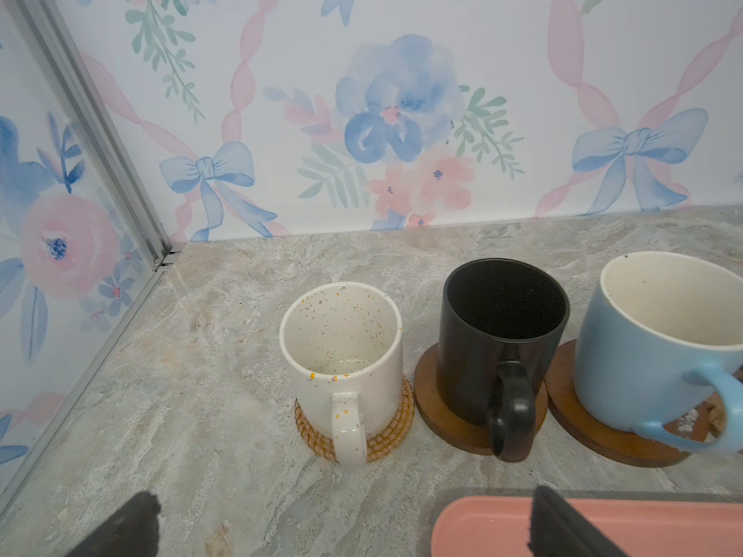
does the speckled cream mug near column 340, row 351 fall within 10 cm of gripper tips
No.
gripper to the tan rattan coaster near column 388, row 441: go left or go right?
Right.
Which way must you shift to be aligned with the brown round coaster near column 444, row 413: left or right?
Right.
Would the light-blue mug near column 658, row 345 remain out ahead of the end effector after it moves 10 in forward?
No.
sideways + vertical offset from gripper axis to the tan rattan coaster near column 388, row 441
Right: 4.0 cm, down: 14.2 cm.
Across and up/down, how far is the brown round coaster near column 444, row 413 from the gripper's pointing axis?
Right: 8.8 cm, down: 12.7 cm.
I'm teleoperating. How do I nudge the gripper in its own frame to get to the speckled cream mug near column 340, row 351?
Right: 0.2 cm, down: 10.5 cm, forward: 21.8 cm.
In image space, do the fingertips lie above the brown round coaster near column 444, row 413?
No.
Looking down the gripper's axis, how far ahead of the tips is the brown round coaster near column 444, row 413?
16.6 cm.
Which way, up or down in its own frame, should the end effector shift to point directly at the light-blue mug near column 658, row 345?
Down.
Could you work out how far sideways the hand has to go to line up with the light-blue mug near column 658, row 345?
Right: 18.1 cm.
